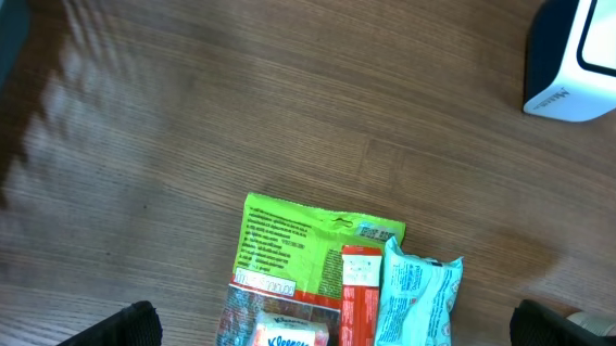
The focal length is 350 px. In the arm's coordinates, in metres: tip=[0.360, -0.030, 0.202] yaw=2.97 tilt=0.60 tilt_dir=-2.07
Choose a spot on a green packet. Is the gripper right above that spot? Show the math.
Green packet: at (294, 234)
Where the gripper would land: (284, 263)
Offset right in the picture ≈ 0.008 m
Offset up in the picture ≈ 0.023 m
Picture right, in the arm's axes = (cos(yaw), sin(yaw)) = (cos(2.97), sin(2.97)) = (-0.985, 0.171)
Picture up, in the arm's axes = (-sin(yaw), cos(yaw)) = (-0.171, -0.985)
Move = offset right * picture right + offset up * picture up = 0.008 * (-0.985, 0.171) + 0.023 * (-0.171, -0.985) = (-0.012, -0.021) m
New position = tip + move = (0.360, -0.030) + (-0.012, -0.021) = (0.348, -0.051) m
Length of the move = sqrt((-0.012)^2 + (-0.021)^2) = 0.024 m
Lined up (within 0.02 m)? 0.024 >= 0.02, so no
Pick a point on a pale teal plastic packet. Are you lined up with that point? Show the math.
Pale teal plastic packet: at (419, 283)
Where the gripper would land: (284, 263)
Offset right in the picture ≈ 0.109 m
Offset up in the picture ≈ -0.016 m
Picture right, in the arm's axes = (cos(yaw), sin(yaw)) = (cos(2.97), sin(2.97)) = (-0.985, 0.171)
Picture up, in the arm's axes = (-sin(yaw), cos(yaw)) = (-0.171, -0.985)
Move = offset right * picture right + offset up * picture up = 0.109 * (-0.985, 0.171) + (-0.016) * (-0.171, -0.985) = (-0.105, 0.034) m
New position = tip + move = (0.360, -0.030) + (-0.105, 0.034) = (0.255, 0.004) m
Length of the move = sqrt((-0.105)^2 + 0.034^2) = 0.110 m
Lined up (within 0.02 m)? 0.110 >= 0.02, so no
